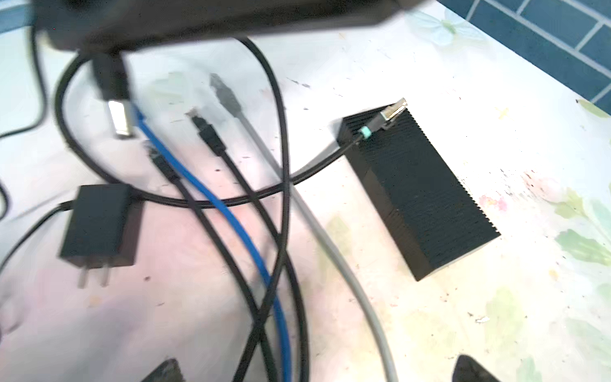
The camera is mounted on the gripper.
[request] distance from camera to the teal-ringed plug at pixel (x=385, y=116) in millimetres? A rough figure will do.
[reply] Around 227 millimetres.
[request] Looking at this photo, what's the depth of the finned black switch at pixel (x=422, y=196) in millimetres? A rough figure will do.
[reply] Close to 215 millimetres.
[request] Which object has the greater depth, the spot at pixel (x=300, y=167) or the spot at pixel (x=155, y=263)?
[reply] The spot at pixel (x=300, y=167) is deeper.
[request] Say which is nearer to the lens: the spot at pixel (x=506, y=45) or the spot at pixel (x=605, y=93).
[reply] Closer: the spot at pixel (x=605, y=93)
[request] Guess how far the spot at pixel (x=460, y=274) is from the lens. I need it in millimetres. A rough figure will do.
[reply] 214 millimetres, roughly.
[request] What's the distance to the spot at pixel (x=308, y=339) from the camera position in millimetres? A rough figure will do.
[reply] Around 180 millimetres.
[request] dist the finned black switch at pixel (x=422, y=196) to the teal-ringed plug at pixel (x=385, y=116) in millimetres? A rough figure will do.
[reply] Estimated: 68 millimetres.
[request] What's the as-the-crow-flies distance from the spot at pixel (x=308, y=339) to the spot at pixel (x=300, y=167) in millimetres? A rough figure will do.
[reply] I get 134 millimetres.
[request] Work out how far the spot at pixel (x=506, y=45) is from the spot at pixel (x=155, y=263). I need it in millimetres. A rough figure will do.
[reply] My estimate is 556 millimetres.
